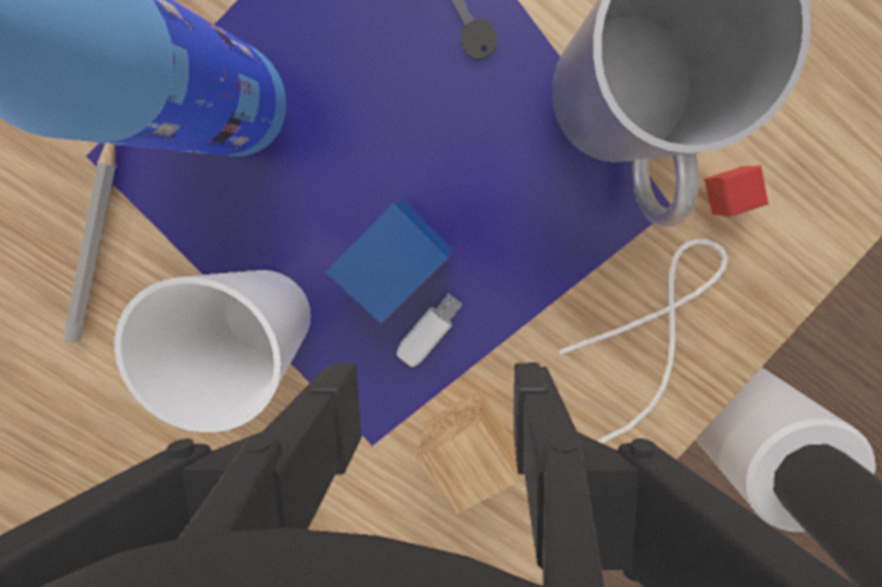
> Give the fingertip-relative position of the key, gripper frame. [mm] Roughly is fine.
right: 6 mm, up: 151 mm, forward: 185 mm
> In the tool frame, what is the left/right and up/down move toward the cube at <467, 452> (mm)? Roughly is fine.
right: 4 mm, down: 105 mm
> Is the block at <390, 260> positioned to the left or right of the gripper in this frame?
left
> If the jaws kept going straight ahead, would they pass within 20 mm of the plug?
no
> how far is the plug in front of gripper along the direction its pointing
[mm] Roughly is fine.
175 mm
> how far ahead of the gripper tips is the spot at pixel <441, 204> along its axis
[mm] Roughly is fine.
187 mm
